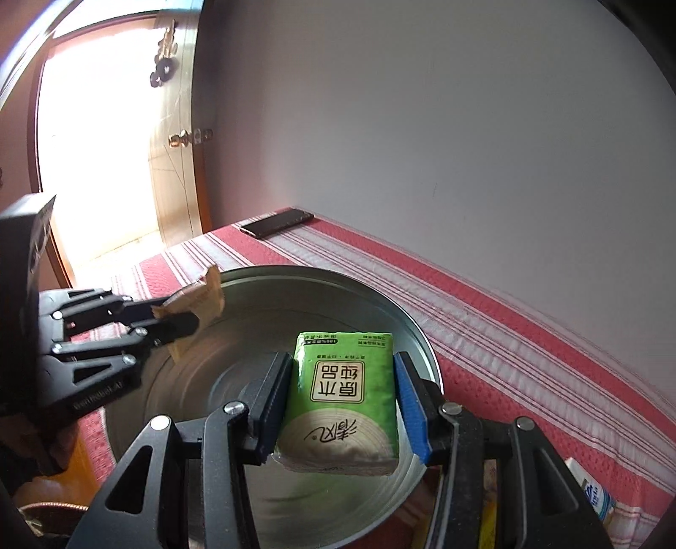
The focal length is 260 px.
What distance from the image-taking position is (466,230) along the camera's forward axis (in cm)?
38.8

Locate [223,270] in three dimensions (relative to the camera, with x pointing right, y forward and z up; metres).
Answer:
(-0.185, 0.379, 0.033)

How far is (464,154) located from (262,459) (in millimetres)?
435

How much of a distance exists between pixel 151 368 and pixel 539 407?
39.6 centimetres

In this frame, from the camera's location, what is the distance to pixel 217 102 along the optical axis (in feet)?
2.191

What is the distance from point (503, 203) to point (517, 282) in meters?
0.132

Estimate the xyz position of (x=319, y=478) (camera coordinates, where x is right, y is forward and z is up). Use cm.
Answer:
(-1.6, 15.7, -14.0)

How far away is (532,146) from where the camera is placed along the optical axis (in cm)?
25.3

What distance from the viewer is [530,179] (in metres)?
0.279

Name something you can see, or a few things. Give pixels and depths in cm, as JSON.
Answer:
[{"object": "packet", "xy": [207, 295], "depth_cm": 16.9}, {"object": "round metal tin", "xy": [262, 321], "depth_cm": 27.0}, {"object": "green tissue pack", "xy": [342, 397], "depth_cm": 9.2}, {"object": "dark phone", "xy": [277, 224], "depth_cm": 51.4}]

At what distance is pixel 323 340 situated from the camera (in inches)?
4.45

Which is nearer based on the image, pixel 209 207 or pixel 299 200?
pixel 299 200

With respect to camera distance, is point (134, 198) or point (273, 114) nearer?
point (273, 114)

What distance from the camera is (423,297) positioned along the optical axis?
0.357 m

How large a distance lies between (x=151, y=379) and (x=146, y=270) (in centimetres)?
28.2

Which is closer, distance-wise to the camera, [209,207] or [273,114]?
[273,114]

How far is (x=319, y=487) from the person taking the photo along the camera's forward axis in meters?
0.150

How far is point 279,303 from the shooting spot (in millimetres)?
282
